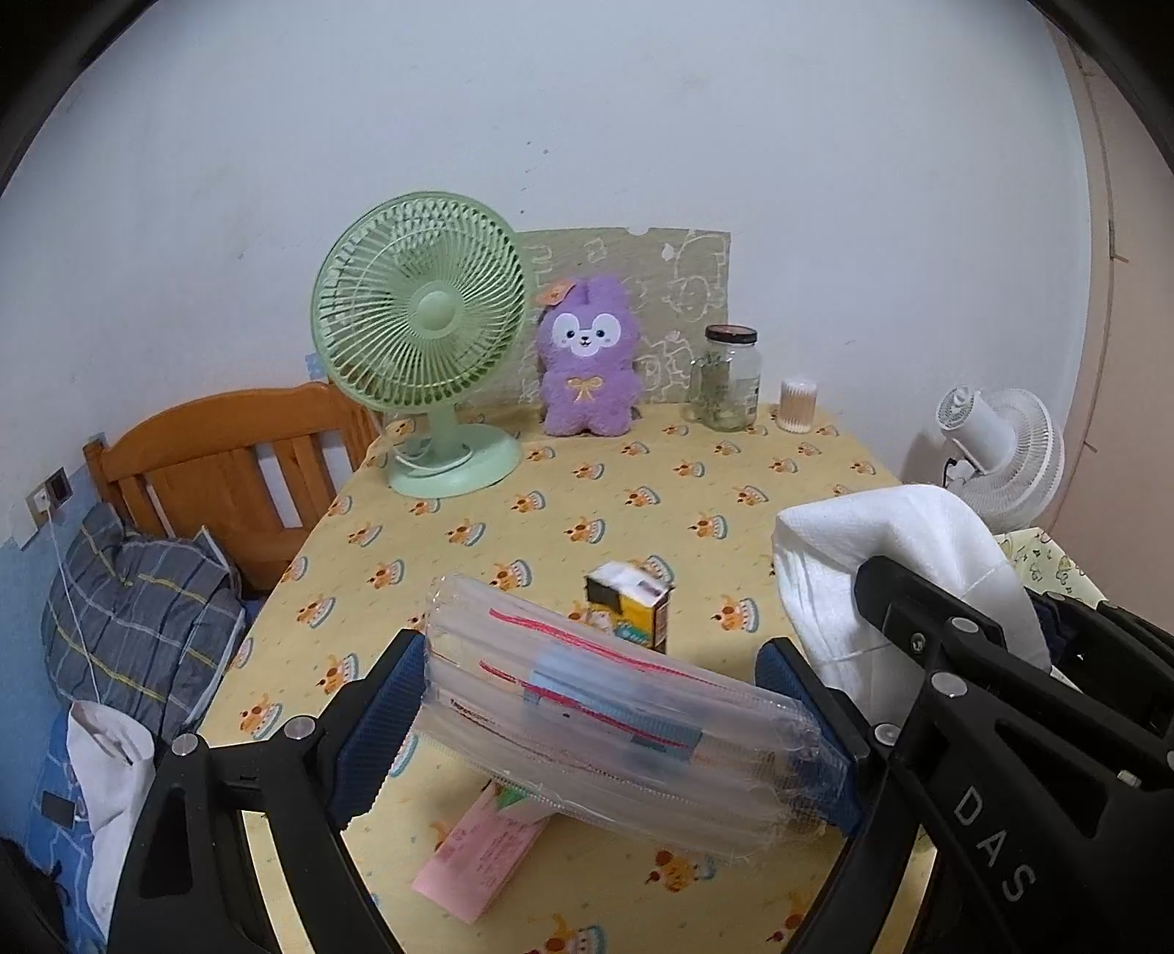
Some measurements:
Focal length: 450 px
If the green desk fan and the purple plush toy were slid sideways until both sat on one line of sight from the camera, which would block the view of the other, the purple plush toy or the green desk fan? the green desk fan
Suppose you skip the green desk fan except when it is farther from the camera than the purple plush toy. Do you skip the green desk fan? yes
